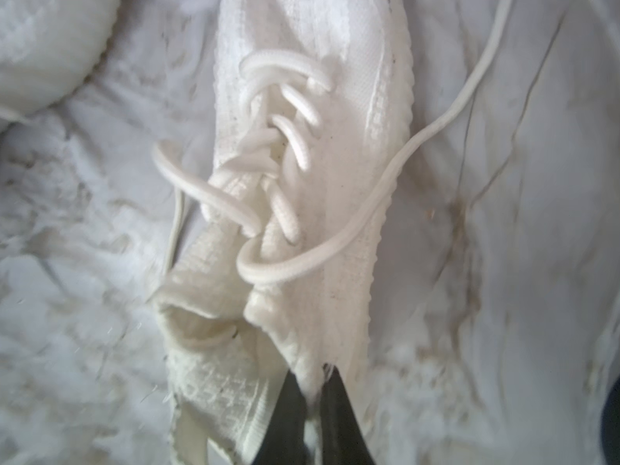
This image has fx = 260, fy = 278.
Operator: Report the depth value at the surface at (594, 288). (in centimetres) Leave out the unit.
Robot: 13.3
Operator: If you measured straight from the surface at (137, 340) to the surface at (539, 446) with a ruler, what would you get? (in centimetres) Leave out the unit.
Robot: 23.9
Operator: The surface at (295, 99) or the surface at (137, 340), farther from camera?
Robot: surface at (137, 340)
